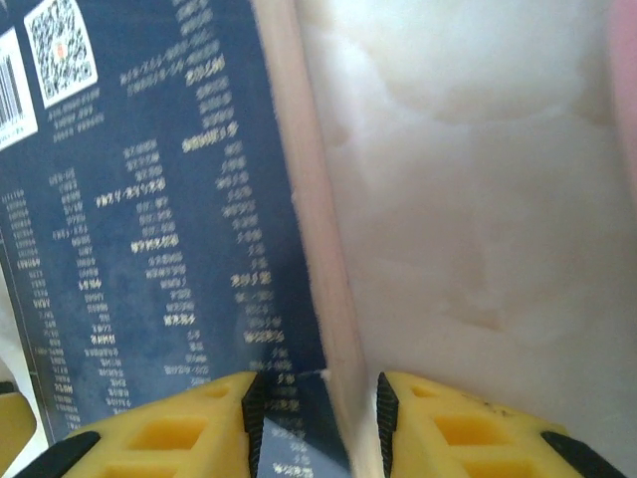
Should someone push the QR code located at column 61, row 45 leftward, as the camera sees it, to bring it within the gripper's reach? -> no
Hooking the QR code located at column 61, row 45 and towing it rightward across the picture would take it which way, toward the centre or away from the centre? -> toward the centre
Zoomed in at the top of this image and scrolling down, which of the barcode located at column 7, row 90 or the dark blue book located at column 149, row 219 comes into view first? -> the barcode
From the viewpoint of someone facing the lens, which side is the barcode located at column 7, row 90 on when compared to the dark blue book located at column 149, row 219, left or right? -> right
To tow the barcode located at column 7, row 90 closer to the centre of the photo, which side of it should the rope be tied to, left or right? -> right
